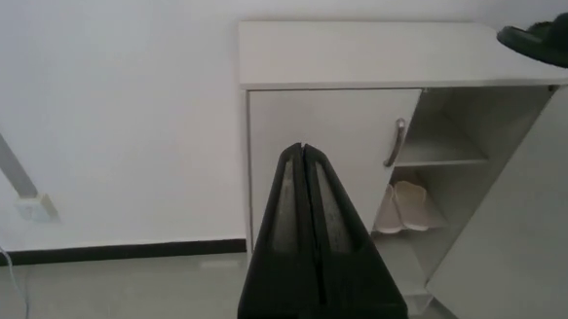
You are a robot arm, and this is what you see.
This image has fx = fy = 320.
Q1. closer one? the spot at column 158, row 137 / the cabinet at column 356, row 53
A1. The cabinet at column 356, row 53.

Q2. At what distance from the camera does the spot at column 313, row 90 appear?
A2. 40.6 centimetres.

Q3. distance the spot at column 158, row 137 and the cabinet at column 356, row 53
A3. 50.1 centimetres.

